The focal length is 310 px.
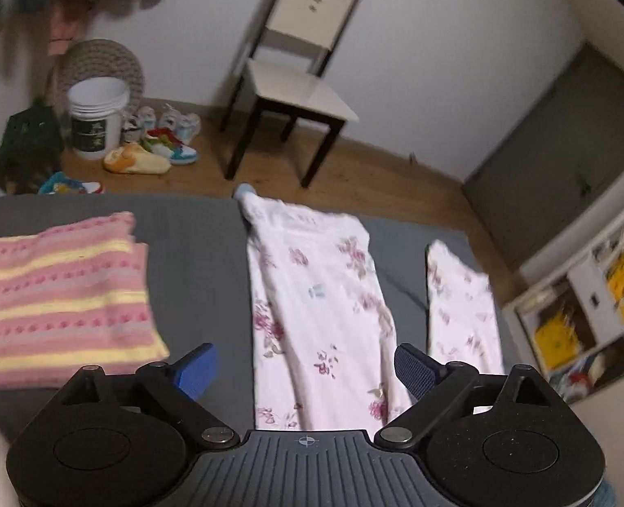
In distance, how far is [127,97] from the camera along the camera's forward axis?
88.0 centimetres

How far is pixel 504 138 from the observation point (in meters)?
2.04

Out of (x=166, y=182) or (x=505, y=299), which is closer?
(x=166, y=182)

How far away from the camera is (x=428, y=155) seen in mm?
2079

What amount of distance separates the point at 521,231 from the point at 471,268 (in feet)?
5.81

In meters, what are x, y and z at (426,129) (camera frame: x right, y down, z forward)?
(0.777, -0.852, 1.860)

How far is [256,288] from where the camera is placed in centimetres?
37.8

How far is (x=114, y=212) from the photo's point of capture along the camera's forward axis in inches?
13.71

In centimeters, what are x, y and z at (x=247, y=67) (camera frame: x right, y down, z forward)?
(-25.1, -74.7, 104.0)

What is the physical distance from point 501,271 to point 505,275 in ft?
0.21

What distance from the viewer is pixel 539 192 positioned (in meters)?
1.82

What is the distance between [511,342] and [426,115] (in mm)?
1630

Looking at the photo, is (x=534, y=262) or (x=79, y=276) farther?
(x=534, y=262)

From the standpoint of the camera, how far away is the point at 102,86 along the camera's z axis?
81.6 centimetres

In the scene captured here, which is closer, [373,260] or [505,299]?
[373,260]

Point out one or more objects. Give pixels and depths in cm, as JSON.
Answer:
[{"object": "chair", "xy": [295, 89], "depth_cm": 106.2}, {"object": "floral garment", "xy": [319, 305], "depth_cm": 41.0}, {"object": "grey bed", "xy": [201, 260], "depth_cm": 36.8}, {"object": "white bucket", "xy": [97, 118], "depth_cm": 78.3}]

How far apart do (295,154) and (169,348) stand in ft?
4.48

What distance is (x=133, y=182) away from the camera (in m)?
0.94
